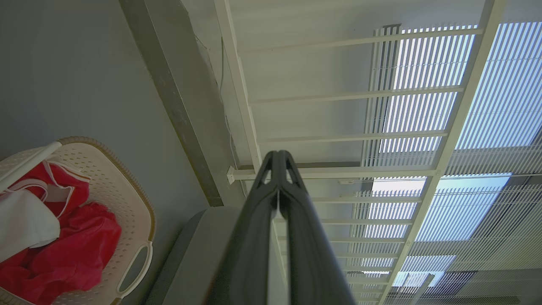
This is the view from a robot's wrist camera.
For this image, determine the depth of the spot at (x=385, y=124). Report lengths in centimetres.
87.6 cm from the camera.
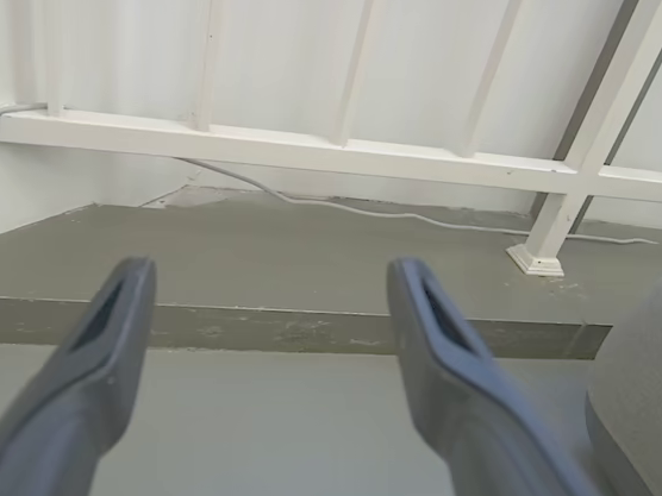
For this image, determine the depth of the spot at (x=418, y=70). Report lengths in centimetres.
95.9 cm from the camera.
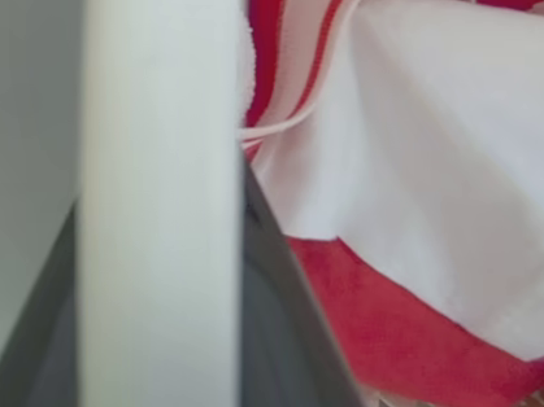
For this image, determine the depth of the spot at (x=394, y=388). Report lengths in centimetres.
17.9 cm from the camera.
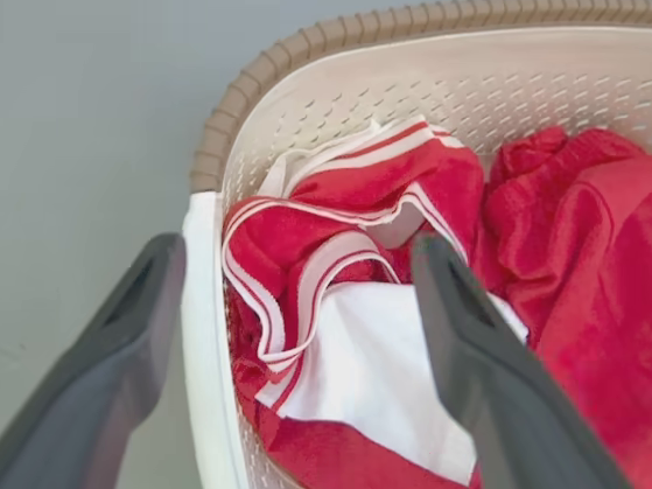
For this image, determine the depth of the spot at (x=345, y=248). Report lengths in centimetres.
22.8 cm from the camera.
